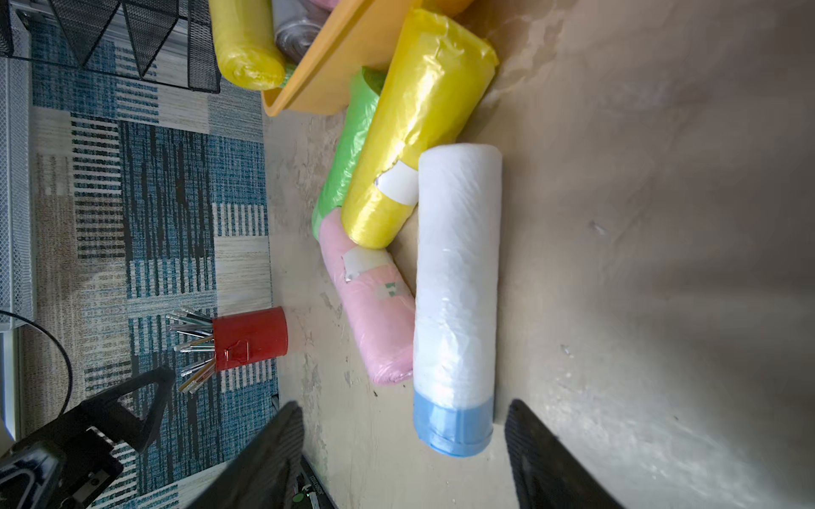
Checking the yellow roll at (442, 64) against the pink roll at (372, 289), the one nearer my gripper is the pink roll.
With respect to the fingers, the green roll at (369, 80) is located on the left.
For the fingertips to be even with the green roll at (369, 80), the arm must advance 16 cm.
